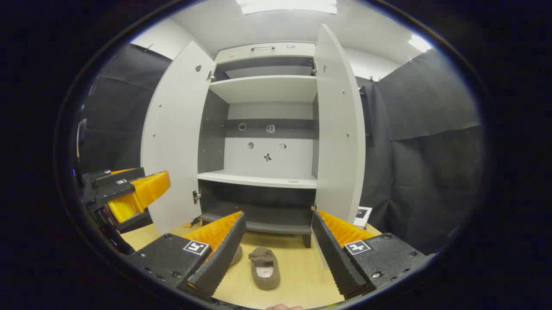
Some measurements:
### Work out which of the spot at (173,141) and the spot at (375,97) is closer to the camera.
spot at (173,141)

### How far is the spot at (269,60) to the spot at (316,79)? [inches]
10.4

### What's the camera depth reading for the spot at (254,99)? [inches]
26.7

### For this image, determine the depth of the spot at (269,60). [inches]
19.1

